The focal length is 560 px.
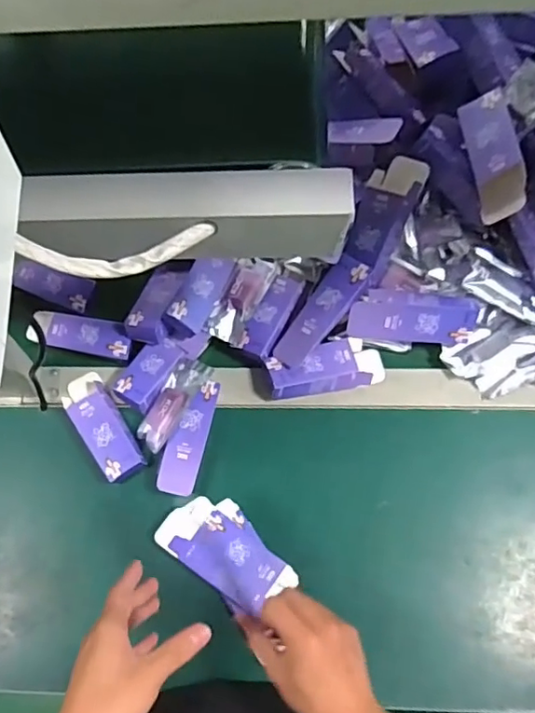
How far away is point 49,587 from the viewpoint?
618 millimetres

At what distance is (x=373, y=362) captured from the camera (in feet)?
2.439

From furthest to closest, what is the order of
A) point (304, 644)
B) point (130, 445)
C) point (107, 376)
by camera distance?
point (107, 376) > point (130, 445) > point (304, 644)

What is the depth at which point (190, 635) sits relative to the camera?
1.265 ft

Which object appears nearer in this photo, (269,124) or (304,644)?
(304,644)

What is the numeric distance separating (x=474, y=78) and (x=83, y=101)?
1.559 feet

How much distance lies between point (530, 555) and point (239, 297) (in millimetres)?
465

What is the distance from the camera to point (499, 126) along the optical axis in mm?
739

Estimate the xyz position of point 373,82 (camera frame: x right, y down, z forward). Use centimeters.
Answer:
(11.9, -32.8, 80.5)

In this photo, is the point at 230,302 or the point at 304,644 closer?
the point at 304,644

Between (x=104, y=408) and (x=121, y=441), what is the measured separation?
0.172ft

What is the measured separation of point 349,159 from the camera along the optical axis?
769 mm

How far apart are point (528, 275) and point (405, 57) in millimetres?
313

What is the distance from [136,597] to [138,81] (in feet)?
1.948

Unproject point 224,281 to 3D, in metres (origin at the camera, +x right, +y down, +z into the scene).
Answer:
(-0.062, -0.086, 0.732)

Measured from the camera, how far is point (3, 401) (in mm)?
732

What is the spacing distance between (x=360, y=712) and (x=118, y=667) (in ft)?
0.628

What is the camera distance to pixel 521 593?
2.177 feet

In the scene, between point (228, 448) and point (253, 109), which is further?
point (253, 109)

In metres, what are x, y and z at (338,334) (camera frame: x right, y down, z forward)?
(0.082, -0.019, 0.742)

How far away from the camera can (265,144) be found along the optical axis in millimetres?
801

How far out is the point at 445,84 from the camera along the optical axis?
81.9 cm

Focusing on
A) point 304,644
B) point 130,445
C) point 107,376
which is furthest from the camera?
point 107,376
